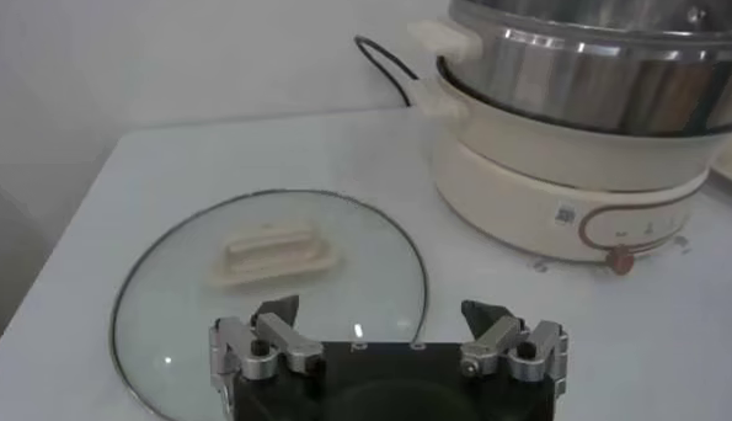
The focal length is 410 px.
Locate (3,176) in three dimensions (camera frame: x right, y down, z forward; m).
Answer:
(-0.579, -0.054, 0.629)

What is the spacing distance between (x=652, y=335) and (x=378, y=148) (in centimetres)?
38.0

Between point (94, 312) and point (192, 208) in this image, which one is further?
point (192, 208)

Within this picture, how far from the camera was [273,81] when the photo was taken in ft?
2.028

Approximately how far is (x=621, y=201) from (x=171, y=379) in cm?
39.8

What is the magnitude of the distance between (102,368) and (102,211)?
22.0 centimetres

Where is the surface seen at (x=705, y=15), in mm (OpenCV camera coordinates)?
(356, -204, 426)

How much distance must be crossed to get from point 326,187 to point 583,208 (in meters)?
0.283

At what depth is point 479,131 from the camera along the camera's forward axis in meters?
0.381

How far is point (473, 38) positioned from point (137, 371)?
0.383 m

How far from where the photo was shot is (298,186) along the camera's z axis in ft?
1.655

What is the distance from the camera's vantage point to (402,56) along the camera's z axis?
0.625 m

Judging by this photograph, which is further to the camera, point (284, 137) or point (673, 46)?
point (284, 137)

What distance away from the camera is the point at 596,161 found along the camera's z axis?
33.2 centimetres

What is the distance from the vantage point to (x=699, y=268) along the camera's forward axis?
0.402 meters

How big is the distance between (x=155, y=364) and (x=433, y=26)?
0.382 meters

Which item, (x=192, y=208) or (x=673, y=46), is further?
(x=192, y=208)

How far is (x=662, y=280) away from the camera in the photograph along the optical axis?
390mm

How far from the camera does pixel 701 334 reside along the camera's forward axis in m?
0.345

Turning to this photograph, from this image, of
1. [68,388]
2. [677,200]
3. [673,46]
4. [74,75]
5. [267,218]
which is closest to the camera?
[673,46]

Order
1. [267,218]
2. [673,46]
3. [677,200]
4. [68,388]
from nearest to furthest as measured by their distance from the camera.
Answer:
[673,46] < [68,388] < [677,200] < [267,218]

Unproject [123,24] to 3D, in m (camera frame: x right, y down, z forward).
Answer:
(-0.330, -0.253, 0.539)

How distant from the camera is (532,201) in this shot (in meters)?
0.374
